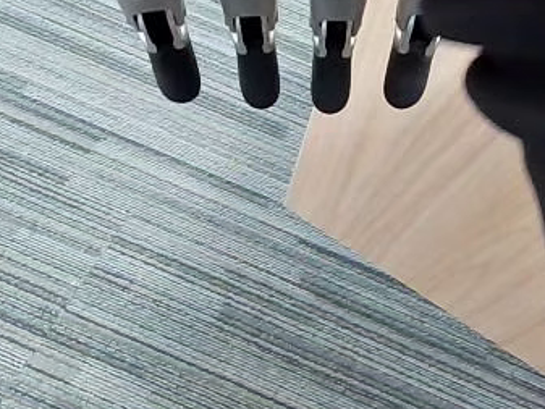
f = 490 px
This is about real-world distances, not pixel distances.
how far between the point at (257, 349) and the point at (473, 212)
~28.8 cm.
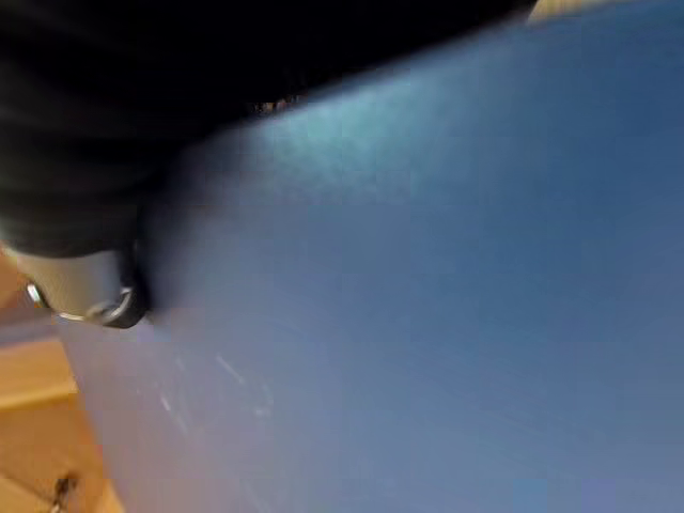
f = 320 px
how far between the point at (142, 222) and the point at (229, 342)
~3.5 cm.
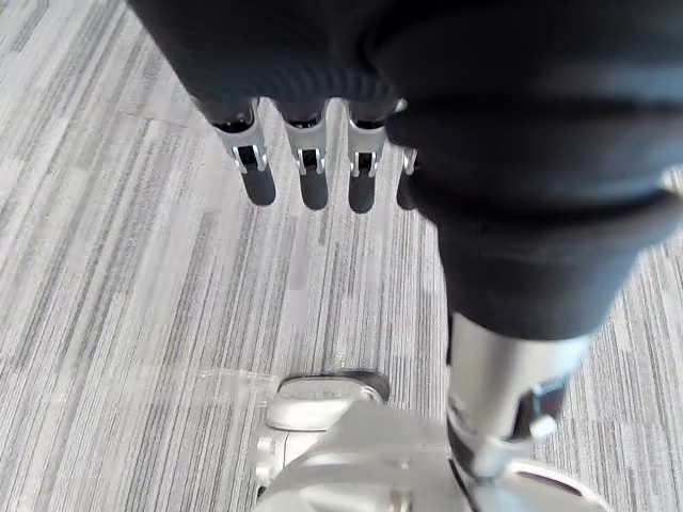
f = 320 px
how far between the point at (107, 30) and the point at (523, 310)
~98.7 cm.
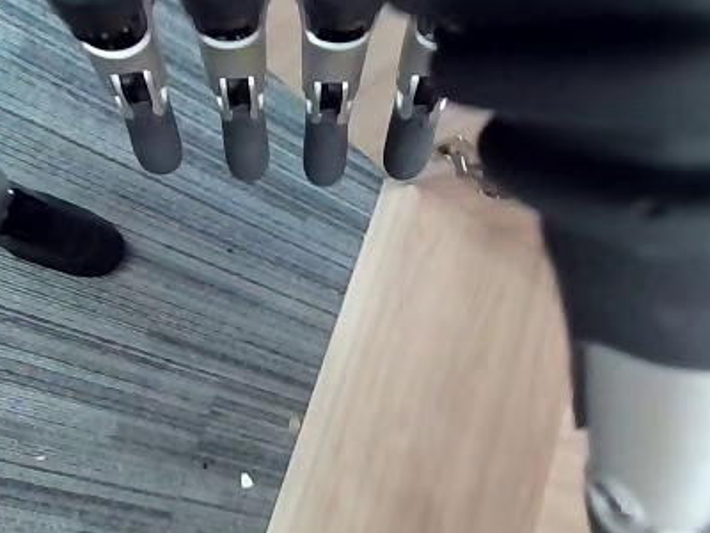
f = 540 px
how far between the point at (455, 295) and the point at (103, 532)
~47.7 cm.
